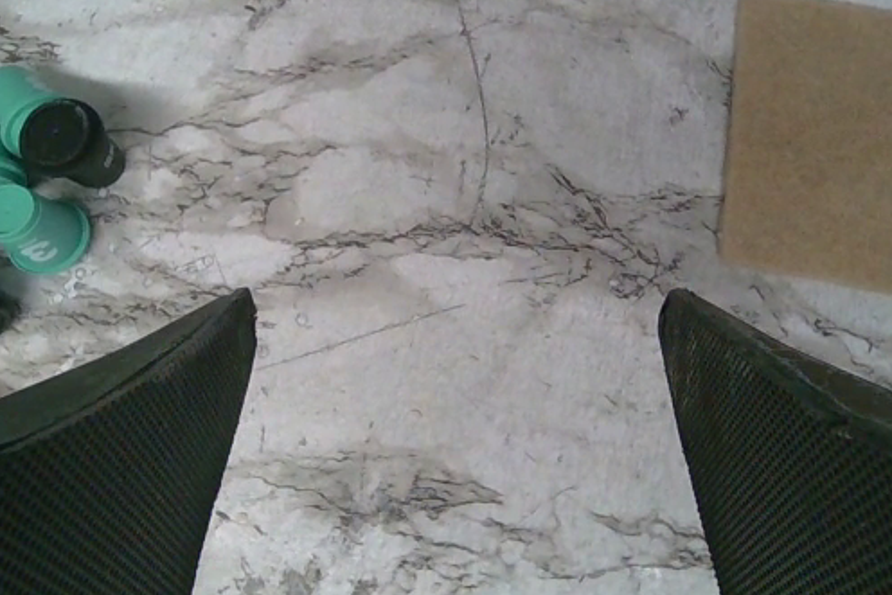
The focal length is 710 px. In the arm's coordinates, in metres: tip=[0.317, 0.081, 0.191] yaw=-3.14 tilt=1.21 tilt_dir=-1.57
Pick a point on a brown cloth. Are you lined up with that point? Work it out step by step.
Brown cloth: pixel (829, 135)
Spot straight below the gripper: (453, 398)
Error right in the image: about 0.185 m
Error up in the image: about 0.125 m
Image right, in the arm's axes = (cos(yaw), sin(yaw)) = (cos(-3.14), sin(-3.14)) = (-1.000, -0.002)
Image up, in the arm's axes = (-sin(yaw), cos(yaw)) = (0.002, -1.000)
Move = error right * image right + error up * image up = 0.185 * (-1.000, -0.002) + 0.125 * (0.002, -1.000) = (-0.185, -0.125) m
New position = tip + move = (0.317, 0.081) + (-0.185, -0.125) = (0.132, -0.044) m
Distance to move = sqrt((-0.185)^2 + (-0.125)^2) = 0.223 m
Lined up (within 0.02 m)? 0.223 >= 0.02, so no
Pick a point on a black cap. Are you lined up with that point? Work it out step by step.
Black cap: pixel (65, 142)
Spot straight below the gripper: (453, 398)
Error right in the image: about -0.167 m
Error up in the image: about 0.102 m
Image right, in the arm's axes = (cos(yaw), sin(yaw)) = (cos(-3.14), sin(-3.14)) = (-1.000, -0.002)
Image up, in the arm's axes = (-sin(yaw), cos(yaw)) = (0.002, -1.000)
Move = error right * image right + error up * image up = -0.167 * (-1.000, -0.002) + 0.102 * (0.002, -1.000) = (0.167, -0.102) m
New position = tip + move = (0.317, 0.081) + (0.167, -0.102) = (0.484, -0.021) m
Distance to move = sqrt(0.167^2 + (-0.102)^2) = 0.196 m
Lined up (within 0.02 m)? 0.196 >= 0.02, so no
